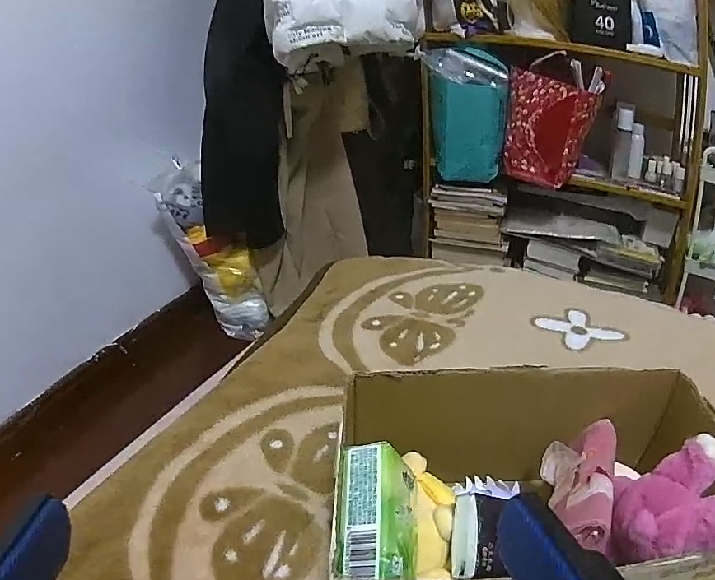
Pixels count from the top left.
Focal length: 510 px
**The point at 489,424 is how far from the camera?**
Its depth is about 32.8 centimetres.

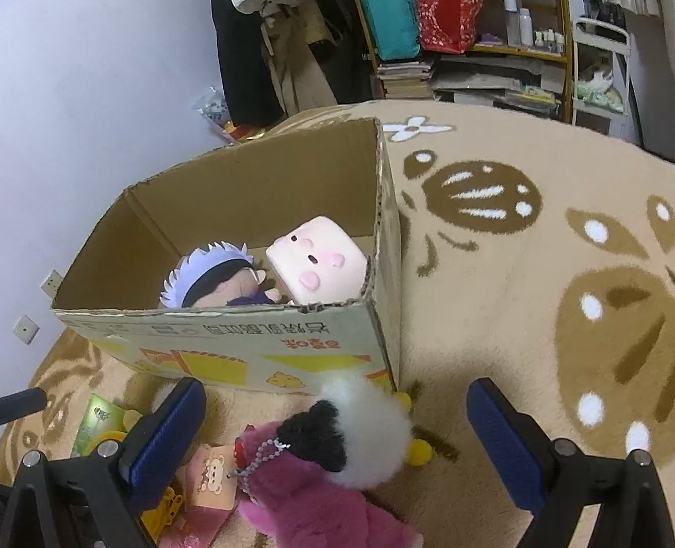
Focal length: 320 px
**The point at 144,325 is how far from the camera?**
Its depth is about 13.8 centimetres.

